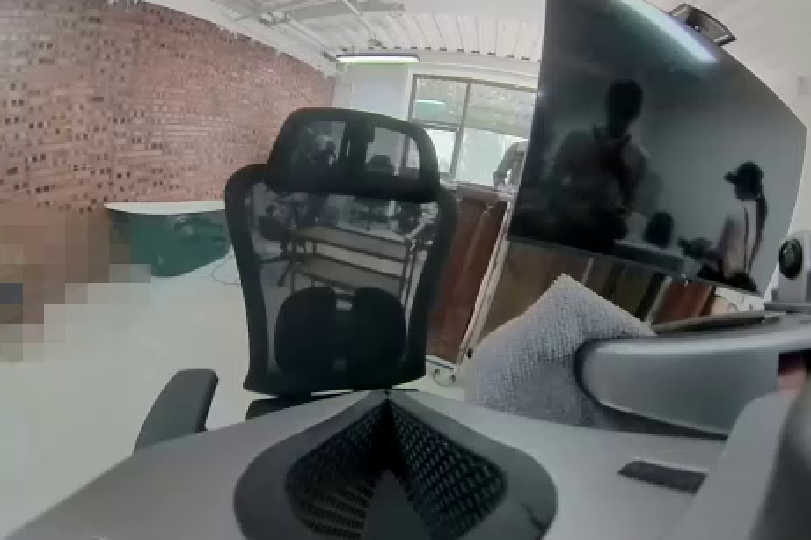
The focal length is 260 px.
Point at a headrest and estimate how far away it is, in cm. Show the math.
Location: (328, 150)
Edges: (351, 195), (358, 110)
Apparent size = √((358 − 351)² + (195 − 110)²) = 85 px
Real size ≈ 16.2 cm
Distance from the camera = focal length × real size ÷ apparent size = 260 × 16.2 ÷ 85 = 49.6 cm
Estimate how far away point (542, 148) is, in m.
0.520
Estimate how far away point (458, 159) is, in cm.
407.1
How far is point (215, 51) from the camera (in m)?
2.050
